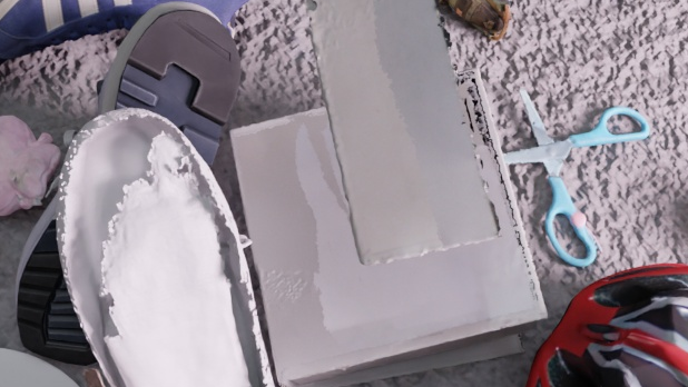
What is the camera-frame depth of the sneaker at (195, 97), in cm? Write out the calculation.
Edge pixels: (211, 12), (46, 358)
Physical span across the line of sight ≈ 23.8 cm
Span in pixels = √((211 - 46)² + (358 - 12)²) = 383 px
Focal length ≈ 1020 px
Depth = focal length · physical span / span in pixels = 1020 · 23.8 / 383 = 63.4 cm
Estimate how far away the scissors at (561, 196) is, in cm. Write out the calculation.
Edge pixels: (615, 106), (576, 267)
Physical span across the line of sight ≈ 11.7 cm
Span in pixels = √((615 - 576)² + (267 - 106)²) = 166 px
Depth = focal length · physical span / span in pixels = 1020 · 11.7 / 166 = 71.9 cm
